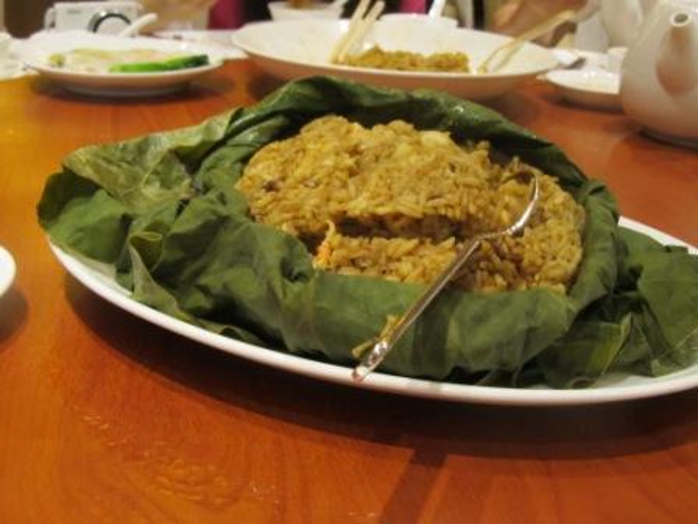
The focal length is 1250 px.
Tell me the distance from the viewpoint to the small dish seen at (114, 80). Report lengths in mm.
Looks like 1088 millimetres.
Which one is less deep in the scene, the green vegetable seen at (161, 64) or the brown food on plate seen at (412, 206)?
The nearer one is the brown food on plate.
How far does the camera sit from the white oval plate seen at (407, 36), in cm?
125 centimetres, roughly.
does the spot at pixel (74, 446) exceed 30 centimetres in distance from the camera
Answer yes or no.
Yes.
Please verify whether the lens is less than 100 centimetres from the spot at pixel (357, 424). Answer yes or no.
Yes.
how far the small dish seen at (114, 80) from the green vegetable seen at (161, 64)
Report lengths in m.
0.06 metres or so.
